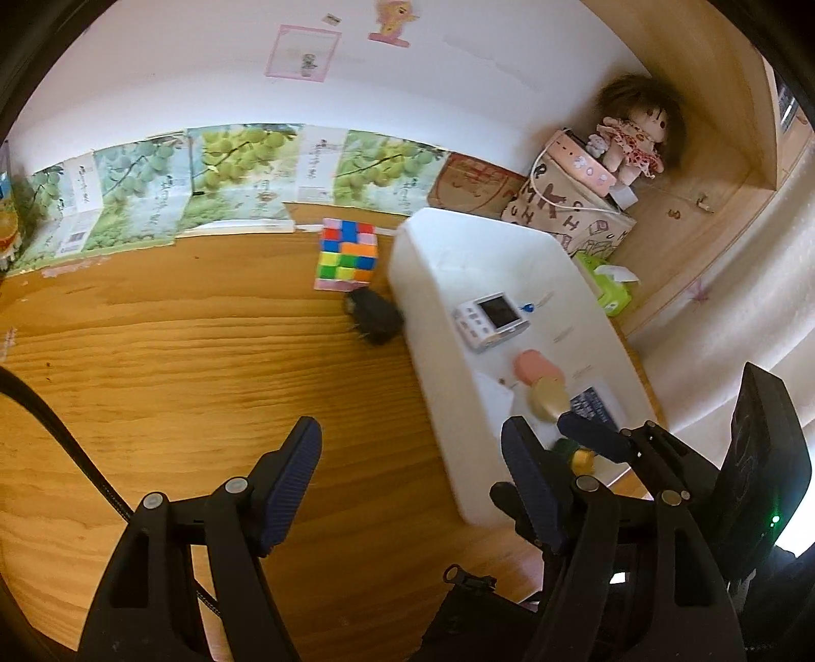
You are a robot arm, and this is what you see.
**Question:** Compared with the green tissue pack, is the black plug closer to the camera or farther from it?
**Answer:** closer

**Question:** To reach the green tissue pack, which is stationary, would the multicoloured puzzle cube at x=348, y=255 move closer to the camera or farther from the camera?
**Answer:** farther

**Question:** To get to the multicoloured puzzle cube at x=348, y=255, must the doll move right or left in the picture?
**Answer:** left

**Question:** Is the black plug too big across to fit between gripper fingers set to 100 mm?
**Answer:** no

